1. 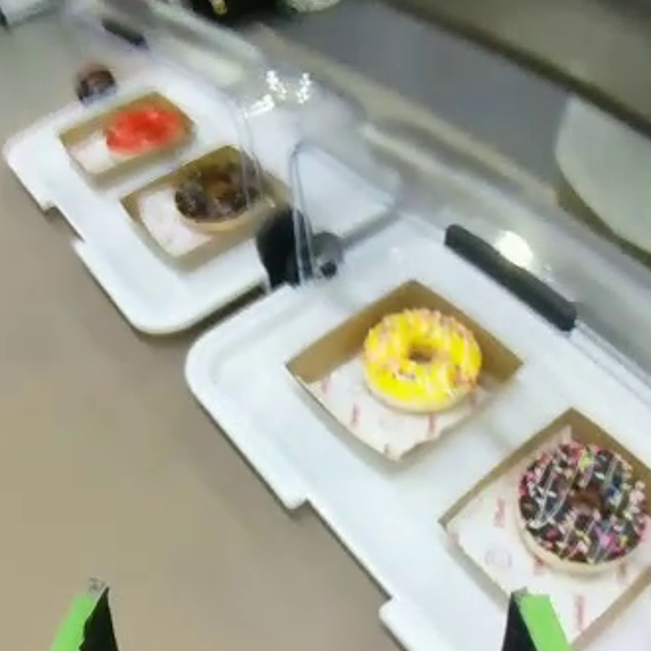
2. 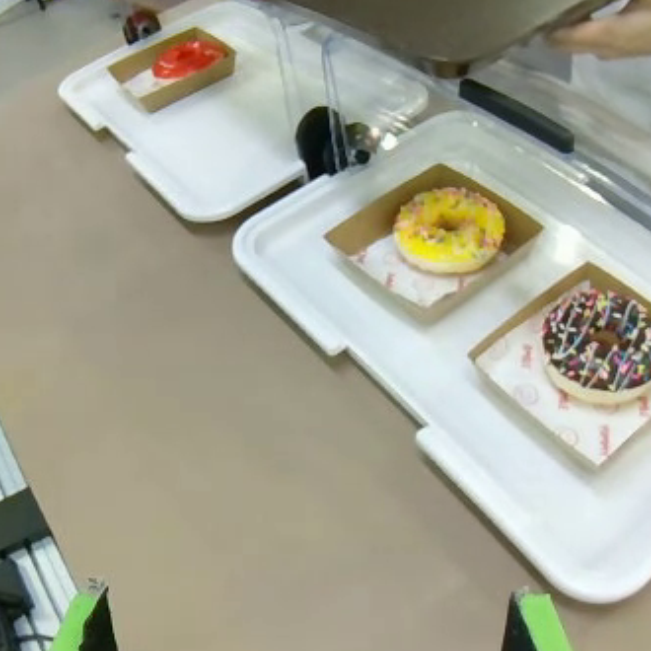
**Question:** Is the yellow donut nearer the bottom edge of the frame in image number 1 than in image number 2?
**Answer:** yes

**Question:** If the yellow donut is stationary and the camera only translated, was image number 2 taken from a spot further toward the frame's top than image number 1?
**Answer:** no

